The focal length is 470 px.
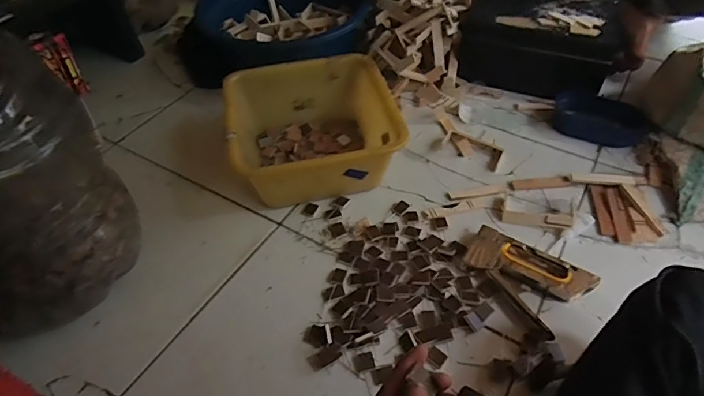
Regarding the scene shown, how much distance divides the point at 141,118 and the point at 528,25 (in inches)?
30.35

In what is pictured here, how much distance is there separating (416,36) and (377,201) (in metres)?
0.38

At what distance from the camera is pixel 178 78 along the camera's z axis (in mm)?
1006

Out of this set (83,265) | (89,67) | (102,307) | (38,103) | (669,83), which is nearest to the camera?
(38,103)

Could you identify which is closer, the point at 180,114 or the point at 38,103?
the point at 38,103

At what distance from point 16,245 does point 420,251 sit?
496mm

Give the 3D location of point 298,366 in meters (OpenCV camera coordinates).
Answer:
(-0.067, 0.210, 0.580)

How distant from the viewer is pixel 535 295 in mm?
647

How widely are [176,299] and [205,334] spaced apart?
0.07 meters

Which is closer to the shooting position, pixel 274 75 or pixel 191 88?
pixel 274 75

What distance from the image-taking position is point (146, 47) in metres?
1.09

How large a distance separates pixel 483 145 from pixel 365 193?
232 mm

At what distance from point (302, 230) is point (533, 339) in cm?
36.0

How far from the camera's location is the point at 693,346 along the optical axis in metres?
0.40

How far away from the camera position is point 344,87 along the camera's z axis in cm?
85.6

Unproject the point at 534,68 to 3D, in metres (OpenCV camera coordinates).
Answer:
(0.354, -0.251, 0.907)

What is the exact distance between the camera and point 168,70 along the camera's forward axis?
1.03 meters

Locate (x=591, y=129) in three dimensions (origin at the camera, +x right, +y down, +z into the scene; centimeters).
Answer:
(43.9, -12.6, 85.2)

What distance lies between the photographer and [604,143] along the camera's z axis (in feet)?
2.75

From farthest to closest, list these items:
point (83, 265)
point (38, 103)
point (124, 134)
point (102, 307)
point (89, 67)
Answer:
point (89, 67), point (124, 134), point (102, 307), point (83, 265), point (38, 103)

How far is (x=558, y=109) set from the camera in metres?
0.88

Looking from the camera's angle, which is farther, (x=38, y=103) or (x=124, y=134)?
(x=124, y=134)

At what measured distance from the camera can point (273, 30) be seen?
0.99m
